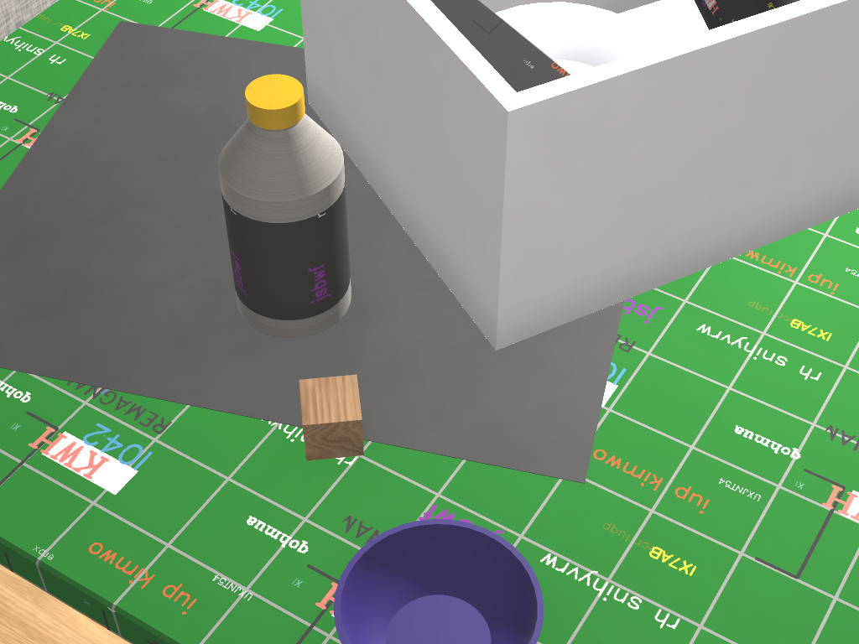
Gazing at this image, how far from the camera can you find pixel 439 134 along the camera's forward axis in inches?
29.96

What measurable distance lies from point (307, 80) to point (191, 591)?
391 mm

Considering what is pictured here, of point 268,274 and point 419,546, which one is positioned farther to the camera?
point 268,274

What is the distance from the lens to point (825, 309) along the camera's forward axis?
0.82 m

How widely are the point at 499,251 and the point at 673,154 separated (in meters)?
0.11

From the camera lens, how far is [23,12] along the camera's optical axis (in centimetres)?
124.0

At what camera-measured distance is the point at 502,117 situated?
681mm

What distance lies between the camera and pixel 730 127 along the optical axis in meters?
0.76

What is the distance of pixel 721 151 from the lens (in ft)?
2.54

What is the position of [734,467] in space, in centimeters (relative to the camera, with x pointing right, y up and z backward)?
(16.1, -7.7, -73.7)

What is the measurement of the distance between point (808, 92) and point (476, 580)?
331 mm

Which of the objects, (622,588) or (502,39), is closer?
(622,588)

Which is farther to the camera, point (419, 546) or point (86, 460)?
point (86, 460)

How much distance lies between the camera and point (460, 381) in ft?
2.55

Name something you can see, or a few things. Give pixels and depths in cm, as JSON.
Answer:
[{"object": "block", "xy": [331, 418], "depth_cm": 72.2}]

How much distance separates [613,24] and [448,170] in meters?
0.23

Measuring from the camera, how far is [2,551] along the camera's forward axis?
2.336 feet

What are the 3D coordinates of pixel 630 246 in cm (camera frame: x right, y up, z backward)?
(11.4, 4.3, -79.1)
